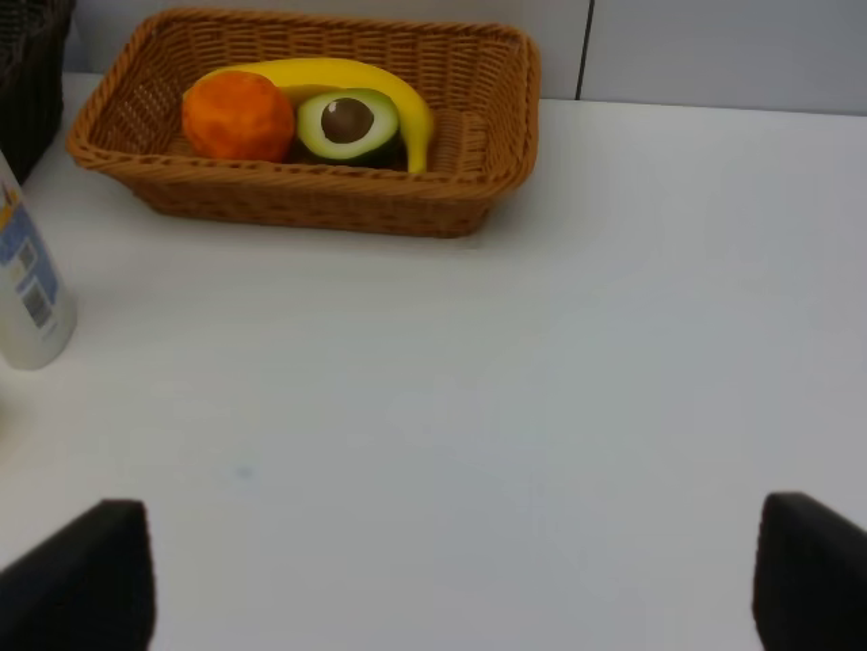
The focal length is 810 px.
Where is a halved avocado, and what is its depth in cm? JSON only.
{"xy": [350, 125], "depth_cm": 55.6}
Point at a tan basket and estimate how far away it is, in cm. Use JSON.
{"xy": [474, 73], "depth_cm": 63.4}
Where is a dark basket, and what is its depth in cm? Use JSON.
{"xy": [34, 26], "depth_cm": 55.5}
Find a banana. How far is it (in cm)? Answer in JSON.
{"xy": [302, 77], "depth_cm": 60.2}
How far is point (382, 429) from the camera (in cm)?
45.4
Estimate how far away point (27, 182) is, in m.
0.605
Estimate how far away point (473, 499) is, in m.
0.423
